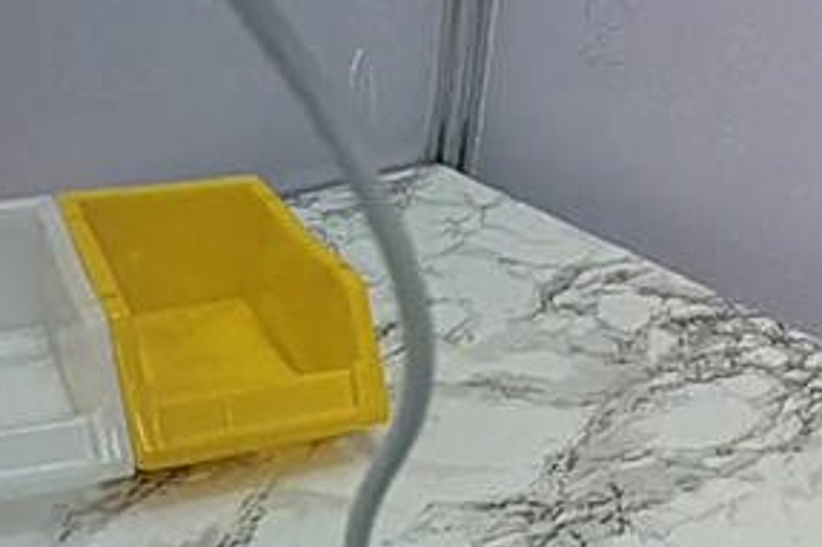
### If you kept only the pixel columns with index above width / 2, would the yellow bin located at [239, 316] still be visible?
no

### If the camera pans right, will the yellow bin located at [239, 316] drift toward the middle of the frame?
no

